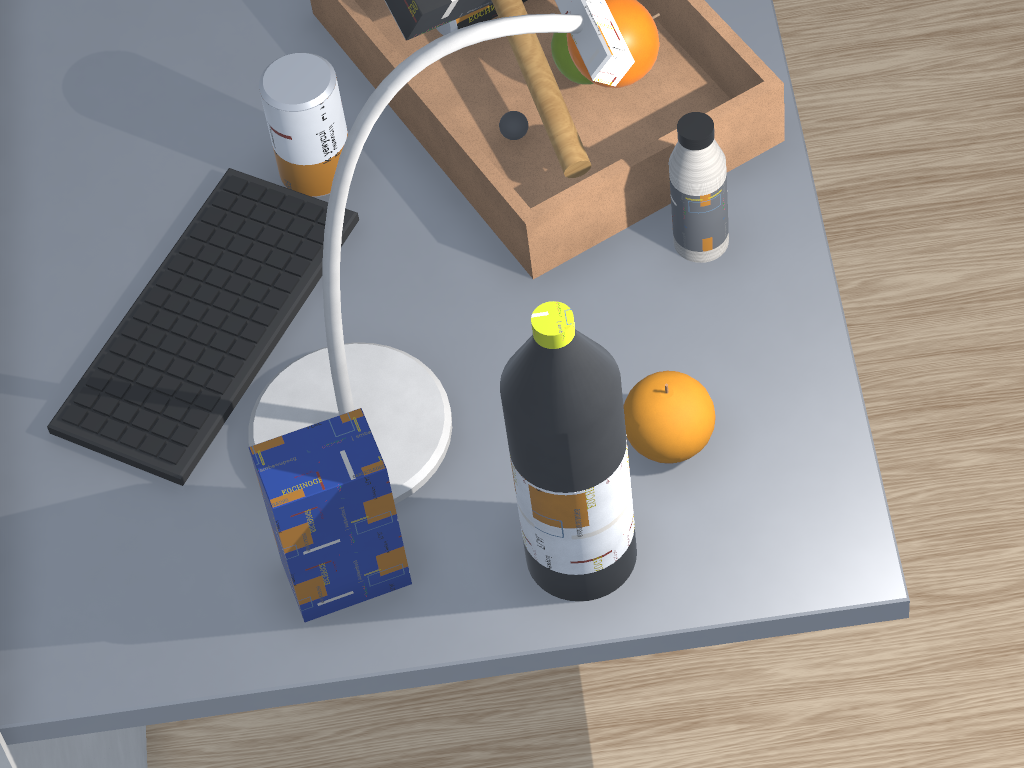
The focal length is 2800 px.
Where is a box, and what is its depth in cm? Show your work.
Location: (332, 514)
Edges: (274, 535), (392, 494)
Apparent size = √((392 − 274)² + (535 − 494)²) = 125 px
Real size ≈ 9.3 cm
Depth = focal length × real size ÷ apparent size = 2800 × 9.3 ÷ 125 = 208.3 cm
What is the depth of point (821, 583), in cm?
217.9
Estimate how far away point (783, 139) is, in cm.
243.9
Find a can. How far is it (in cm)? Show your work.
Location: (304, 121)
Edges: (292, 54), (320, 195)
Apparent size = √((320 − 292)² + (195 − 54)²) = 144 px
Real size ≈ 13.1 cm
Depth = focal length × real size ÷ apparent size = 2800 × 13.1 ÷ 144 = 254.7 cm
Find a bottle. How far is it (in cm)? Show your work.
Location: (698, 191)
Edges: (670, 188), (726, 186)
Apparent size = √((726 − 670)² + (188 − 186)²) = 56 px
Real size ≈ 4.6 cm
Depth = focal length × real size ÷ apparent size = 2800 × 4.6 ÷ 56 = 230.0 cm
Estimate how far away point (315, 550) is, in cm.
212.6
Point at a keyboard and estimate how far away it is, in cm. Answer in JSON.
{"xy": [201, 328], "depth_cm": 235.5}
